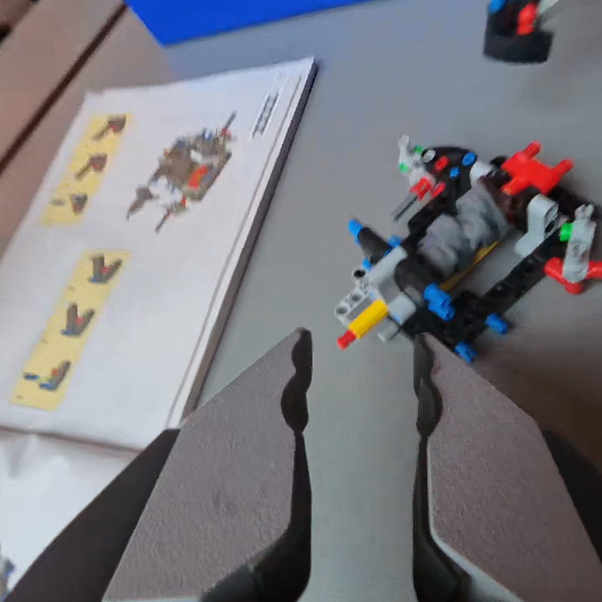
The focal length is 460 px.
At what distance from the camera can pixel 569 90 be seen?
0.757 ft

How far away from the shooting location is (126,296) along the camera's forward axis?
27.8 cm

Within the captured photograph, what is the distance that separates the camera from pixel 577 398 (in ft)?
0.49

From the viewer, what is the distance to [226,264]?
25.8 centimetres

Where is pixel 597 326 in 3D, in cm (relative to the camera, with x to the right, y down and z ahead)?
(11.2, 1.0, 16.2)

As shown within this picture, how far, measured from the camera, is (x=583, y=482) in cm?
7.2

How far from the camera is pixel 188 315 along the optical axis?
0.822 ft

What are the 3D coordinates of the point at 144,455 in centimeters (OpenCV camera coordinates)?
(-2.9, 3.0, 8.8)

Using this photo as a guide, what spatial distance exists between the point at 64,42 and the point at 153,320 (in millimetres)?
391

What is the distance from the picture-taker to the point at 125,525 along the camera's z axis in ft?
0.24

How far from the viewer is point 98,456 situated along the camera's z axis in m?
0.21

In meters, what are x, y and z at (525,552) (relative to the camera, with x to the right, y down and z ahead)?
(0.033, 0.038, 0.060)

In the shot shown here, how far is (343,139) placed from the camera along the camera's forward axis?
0.28 m

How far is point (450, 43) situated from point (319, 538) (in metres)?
0.28

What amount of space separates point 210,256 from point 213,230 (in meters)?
0.02
